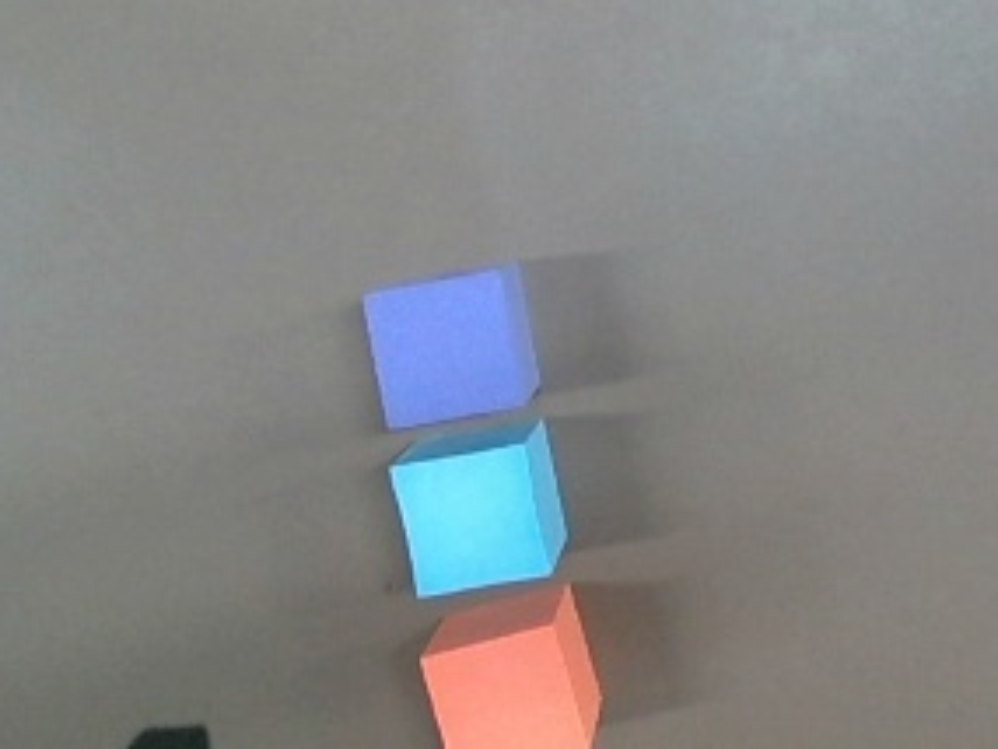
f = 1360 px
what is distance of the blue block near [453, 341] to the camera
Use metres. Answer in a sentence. The z-distance from the camera to the blue block near [453, 341] is 0.578 m.
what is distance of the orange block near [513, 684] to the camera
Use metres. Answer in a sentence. The z-distance from the camera to the orange block near [513, 684] is 0.593 m.
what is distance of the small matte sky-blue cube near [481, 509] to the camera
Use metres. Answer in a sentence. The z-distance from the camera to the small matte sky-blue cube near [481, 509] is 0.588 m.
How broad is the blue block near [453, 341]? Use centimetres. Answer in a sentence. Side to side, the width of the blue block near [453, 341] is about 6.7 cm.
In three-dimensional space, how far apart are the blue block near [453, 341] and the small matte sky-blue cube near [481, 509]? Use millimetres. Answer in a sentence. Measured point to point, the blue block near [453, 341] and the small matte sky-blue cube near [481, 509] are 75 mm apart.
